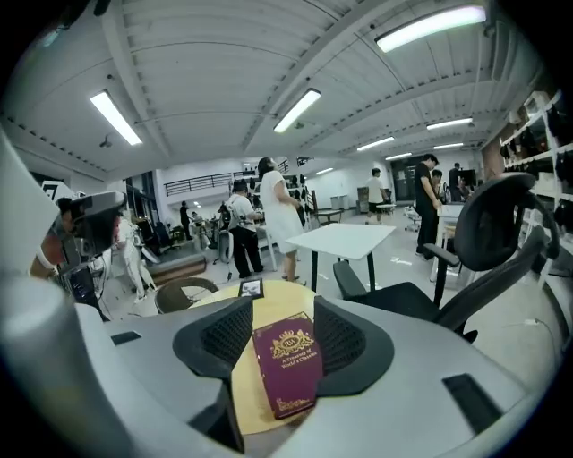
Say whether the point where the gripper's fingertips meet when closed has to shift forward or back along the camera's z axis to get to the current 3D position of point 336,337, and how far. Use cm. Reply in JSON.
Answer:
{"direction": "back", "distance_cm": 4.4}

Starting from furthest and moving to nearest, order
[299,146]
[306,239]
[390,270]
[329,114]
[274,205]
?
[299,146] → [329,114] → [390,270] → [274,205] → [306,239]

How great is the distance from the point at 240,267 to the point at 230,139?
294.7 cm

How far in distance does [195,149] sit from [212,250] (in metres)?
2.61

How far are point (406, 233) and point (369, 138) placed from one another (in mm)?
3148

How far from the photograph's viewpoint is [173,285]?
2.793 feet

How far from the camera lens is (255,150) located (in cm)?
347.2

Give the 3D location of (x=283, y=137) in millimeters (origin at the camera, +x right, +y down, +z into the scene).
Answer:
(-17, -2490, 3193)

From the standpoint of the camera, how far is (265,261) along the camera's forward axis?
2.62 meters

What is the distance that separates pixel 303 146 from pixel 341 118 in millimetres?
1547

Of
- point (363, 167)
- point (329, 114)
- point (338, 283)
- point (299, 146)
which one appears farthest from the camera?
point (363, 167)

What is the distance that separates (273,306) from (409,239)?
3233 mm

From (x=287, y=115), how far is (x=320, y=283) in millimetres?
2612

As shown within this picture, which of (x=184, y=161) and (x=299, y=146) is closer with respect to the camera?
(x=184, y=161)

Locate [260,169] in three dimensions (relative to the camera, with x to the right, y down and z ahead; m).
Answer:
(-0.278, -0.713, 1.487)

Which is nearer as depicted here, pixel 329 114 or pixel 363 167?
pixel 329 114

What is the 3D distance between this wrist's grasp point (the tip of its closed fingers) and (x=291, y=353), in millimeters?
260

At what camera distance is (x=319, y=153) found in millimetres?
4212

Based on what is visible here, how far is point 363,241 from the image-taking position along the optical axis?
0.80 metres

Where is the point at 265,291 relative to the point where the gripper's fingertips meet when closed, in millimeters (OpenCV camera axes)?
(-75, 216, 463)

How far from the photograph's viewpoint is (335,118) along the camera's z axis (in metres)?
2.47

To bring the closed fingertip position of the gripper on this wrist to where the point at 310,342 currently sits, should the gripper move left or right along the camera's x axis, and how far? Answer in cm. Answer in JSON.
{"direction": "right", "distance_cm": 6.7}

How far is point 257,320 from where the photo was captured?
1.336 ft

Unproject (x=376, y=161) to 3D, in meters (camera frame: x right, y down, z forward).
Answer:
(3.681, -2.763, 4.445)

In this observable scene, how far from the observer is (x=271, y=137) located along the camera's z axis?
309.6cm

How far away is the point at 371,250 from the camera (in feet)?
2.22

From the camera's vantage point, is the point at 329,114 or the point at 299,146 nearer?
the point at 329,114
